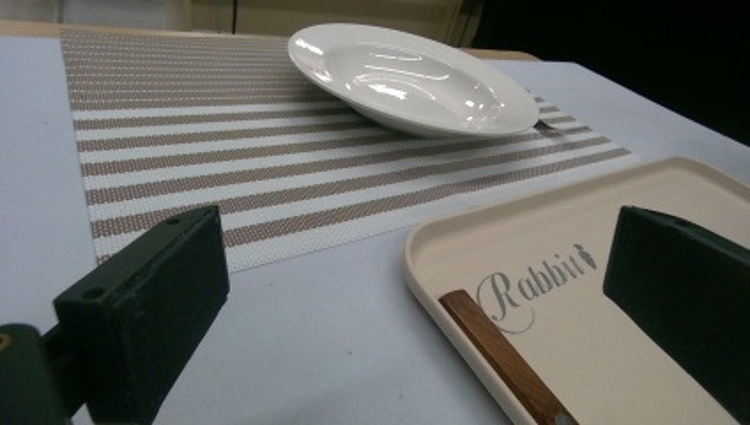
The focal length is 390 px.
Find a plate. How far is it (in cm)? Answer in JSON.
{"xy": [409, 82], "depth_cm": 37.4}
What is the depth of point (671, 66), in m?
1.03
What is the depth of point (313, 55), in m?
0.31
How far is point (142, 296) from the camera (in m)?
0.06
